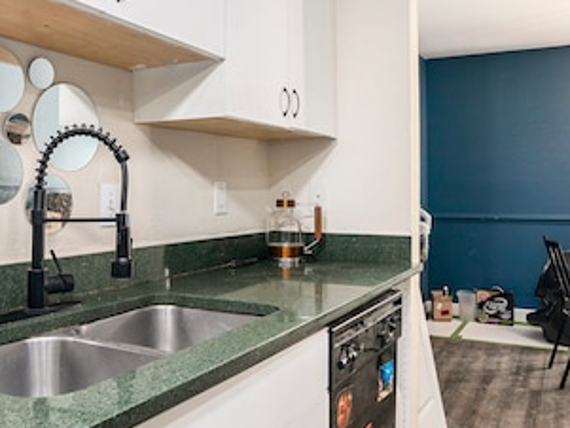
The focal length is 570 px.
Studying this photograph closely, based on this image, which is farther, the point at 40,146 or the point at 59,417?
the point at 40,146

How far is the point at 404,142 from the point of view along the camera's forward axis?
225 centimetres

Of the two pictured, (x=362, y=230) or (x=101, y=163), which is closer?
(x=101, y=163)

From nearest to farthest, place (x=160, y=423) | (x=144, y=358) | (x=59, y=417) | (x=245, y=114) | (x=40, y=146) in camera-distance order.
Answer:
(x=59, y=417) → (x=160, y=423) → (x=144, y=358) → (x=40, y=146) → (x=245, y=114)

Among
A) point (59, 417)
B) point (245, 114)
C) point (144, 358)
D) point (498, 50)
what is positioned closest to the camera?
point (59, 417)

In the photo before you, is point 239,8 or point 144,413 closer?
point 144,413

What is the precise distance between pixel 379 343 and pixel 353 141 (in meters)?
0.88

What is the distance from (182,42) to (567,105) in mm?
4538

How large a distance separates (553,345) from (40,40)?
398 centimetres

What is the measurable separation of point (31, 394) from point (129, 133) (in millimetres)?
833

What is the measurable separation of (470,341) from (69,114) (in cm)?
372

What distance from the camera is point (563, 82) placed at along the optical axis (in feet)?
16.5

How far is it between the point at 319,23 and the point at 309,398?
145 cm

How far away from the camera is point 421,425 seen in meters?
2.59

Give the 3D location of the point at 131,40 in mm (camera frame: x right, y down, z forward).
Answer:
(-394, -446, 1427)

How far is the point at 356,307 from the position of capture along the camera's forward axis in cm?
166

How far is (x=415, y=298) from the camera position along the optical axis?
2.42m

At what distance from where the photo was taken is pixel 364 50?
90.9 inches

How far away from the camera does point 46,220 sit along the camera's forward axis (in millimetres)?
1376

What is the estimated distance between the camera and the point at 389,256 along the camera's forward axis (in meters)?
2.30

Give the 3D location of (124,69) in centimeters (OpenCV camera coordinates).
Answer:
(-50, -45, 173)

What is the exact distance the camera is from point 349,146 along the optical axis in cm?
236

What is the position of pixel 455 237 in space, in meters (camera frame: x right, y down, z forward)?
(1.62, 0.22, 5.48)
